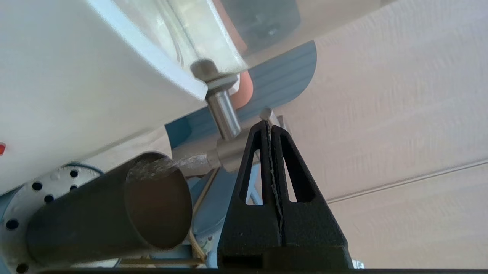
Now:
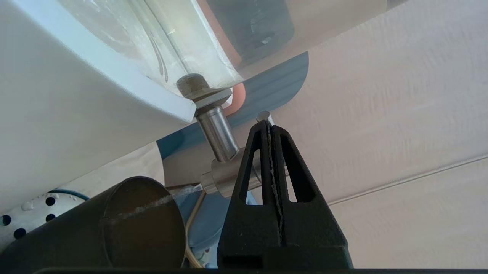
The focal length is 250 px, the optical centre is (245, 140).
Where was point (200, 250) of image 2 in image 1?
[203, 237]
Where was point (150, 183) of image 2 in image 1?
[162, 158]
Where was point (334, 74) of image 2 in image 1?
[341, 72]
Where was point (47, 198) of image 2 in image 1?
[71, 171]
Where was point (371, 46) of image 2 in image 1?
[379, 46]
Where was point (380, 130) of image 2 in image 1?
[385, 130]
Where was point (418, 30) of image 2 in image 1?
[428, 31]
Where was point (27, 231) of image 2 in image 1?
[54, 198]
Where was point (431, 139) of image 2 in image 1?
[436, 140]
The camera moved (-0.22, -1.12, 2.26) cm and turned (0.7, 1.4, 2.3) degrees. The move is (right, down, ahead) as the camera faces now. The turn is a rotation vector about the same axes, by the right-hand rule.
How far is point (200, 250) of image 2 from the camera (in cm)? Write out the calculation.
Match in image 1: (203, 237)
Lens distortion: small
Corrected for the turn = (203, 237) rotated by (-0.7, -1.4, -2.3) degrees = (201, 243)
Parallax in y = 243 - 250 = -7 px, too small to triangulate
Estimated depth ≈ 72.3 cm
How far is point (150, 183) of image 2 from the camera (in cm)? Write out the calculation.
Match in image 1: (162, 158)
Lens distortion: small
Corrected for the turn = (162, 158) rotated by (-0.7, -1.4, -2.3) degrees = (156, 165)
Parallax in y = 165 - 183 = -18 px
Pixels from centre = 165 - 140 = 25 px
Depth = (focal length * move down - pixels from centre * move ahead) / parallax = (250 * (-1.12) - 25 * 2.26) / (-18) = (-280 - 56.5) / (-18) = -336.5 / (-18) = 18.7 cm
